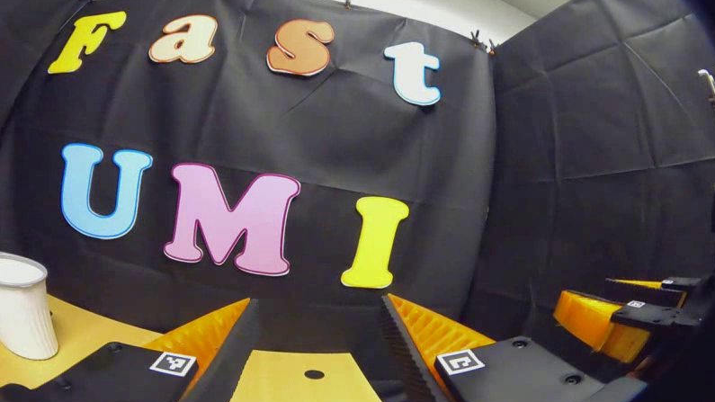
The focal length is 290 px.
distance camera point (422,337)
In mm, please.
102 mm
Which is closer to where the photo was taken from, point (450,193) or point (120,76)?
point (120,76)
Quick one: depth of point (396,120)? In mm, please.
793 mm
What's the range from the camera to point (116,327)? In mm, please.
505 mm
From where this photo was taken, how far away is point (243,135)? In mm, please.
652 mm
